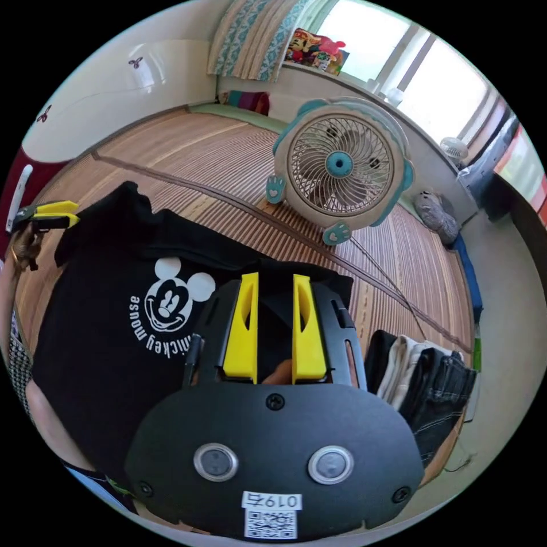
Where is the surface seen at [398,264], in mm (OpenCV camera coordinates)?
(428, -34, 455)

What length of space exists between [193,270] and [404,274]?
2.028 feet

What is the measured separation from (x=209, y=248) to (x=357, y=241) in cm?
39.8

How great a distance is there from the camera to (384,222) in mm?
565

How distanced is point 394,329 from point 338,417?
423 millimetres

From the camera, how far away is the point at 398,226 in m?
0.60

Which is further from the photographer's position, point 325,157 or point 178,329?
point 325,157

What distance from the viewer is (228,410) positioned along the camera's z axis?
0.04 m

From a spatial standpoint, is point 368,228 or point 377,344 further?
point 368,228

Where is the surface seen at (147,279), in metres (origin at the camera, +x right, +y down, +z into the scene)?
(-0.227, 0.010, 0.238)

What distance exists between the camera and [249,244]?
13.09 inches

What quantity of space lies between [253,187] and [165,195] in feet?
0.81

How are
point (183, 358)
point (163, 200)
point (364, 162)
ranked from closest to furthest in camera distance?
1. point (183, 358)
2. point (364, 162)
3. point (163, 200)

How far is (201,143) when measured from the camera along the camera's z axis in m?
0.50

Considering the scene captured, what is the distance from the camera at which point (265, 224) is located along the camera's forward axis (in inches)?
14.59

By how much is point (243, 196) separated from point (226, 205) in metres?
0.06

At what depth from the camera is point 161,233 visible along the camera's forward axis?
0.28 meters

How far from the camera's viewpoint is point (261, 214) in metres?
0.38

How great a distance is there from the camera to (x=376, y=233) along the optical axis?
1.649 ft

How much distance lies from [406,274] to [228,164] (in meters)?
0.71

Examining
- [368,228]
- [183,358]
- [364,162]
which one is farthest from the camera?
[368,228]

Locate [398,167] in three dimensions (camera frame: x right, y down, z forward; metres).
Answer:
(0.259, -0.224, 0.232)
